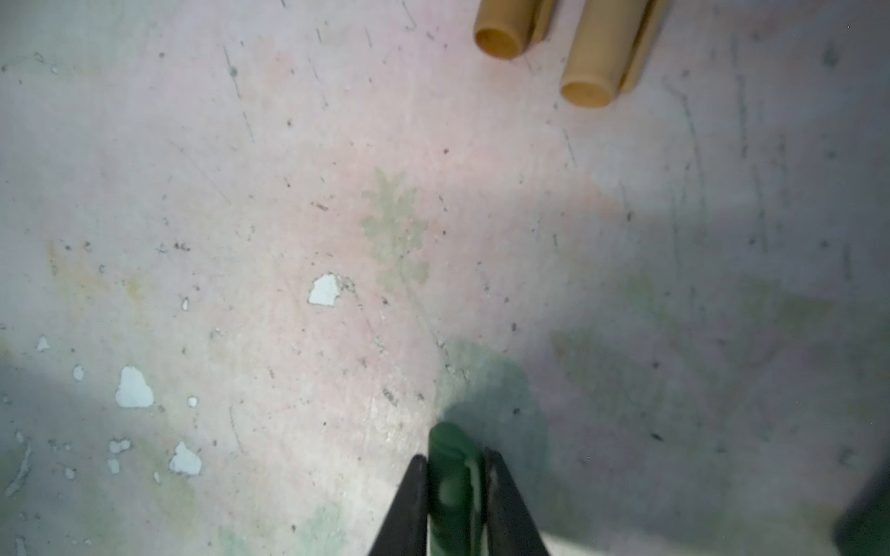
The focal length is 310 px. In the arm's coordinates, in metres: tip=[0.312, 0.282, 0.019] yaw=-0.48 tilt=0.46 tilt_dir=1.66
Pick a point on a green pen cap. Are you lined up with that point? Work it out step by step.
Green pen cap: at (450, 482)
Where the gripper would land: (449, 470)
Offset right in the picture ≈ 0.001 m
Offset up in the picture ≈ 0.000 m
Picture right, in the arm's axes = (cos(yaw), sin(yaw)) = (cos(-0.48), sin(-0.48)) = (0.887, -0.462)
Picture up, in the arm's axes = (-sin(yaw), cos(yaw)) = (0.462, 0.887)
Move = offset right * picture right + offset up * picture up = 0.001 * (0.887, -0.462) + 0.000 * (0.462, 0.887) = (0.001, 0.000) m
Target = tip + move = (0.312, 0.282) + (0.001, 0.000) = (0.313, 0.282) m
Distance to move = sqrt(0.001^2 + 0.000^2) = 0.001 m
Lined up (within 0.02 m)? 0.001 < 0.02, so yes
